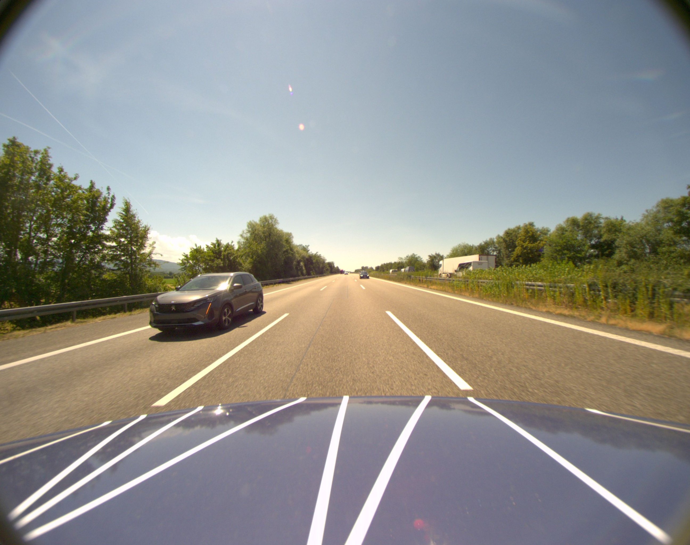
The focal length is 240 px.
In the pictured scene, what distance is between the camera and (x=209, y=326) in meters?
6.27

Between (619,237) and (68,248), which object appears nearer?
(68,248)

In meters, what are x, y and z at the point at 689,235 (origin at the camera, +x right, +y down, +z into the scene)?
(30.34, -3.46, 21.40)

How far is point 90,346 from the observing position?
238 inches

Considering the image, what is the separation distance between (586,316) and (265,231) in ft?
125

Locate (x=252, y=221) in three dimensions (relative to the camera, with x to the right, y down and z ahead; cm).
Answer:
(-1481, -849, 3826)

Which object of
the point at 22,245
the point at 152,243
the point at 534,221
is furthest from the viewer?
the point at 534,221

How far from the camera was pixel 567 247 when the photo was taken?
3189 cm

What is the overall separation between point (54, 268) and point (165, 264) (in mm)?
5917

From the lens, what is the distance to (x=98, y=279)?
12.6 meters

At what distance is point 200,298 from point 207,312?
2.03 feet

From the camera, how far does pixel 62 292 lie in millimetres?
11541

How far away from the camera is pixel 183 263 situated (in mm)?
22849

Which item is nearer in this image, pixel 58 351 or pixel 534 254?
pixel 58 351

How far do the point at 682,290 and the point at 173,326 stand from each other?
1254 cm

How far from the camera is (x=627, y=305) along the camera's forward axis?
683cm

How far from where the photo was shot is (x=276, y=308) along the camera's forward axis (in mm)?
11674

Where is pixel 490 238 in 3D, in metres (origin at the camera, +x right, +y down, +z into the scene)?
(30.62, -7.83, 51.51)

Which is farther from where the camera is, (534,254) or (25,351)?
(534,254)

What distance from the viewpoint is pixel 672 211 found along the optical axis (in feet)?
72.8

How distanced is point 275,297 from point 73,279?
388 inches

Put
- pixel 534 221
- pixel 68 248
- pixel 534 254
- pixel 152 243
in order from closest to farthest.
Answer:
pixel 68 248, pixel 152 243, pixel 534 254, pixel 534 221

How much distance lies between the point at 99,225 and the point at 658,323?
2230 cm
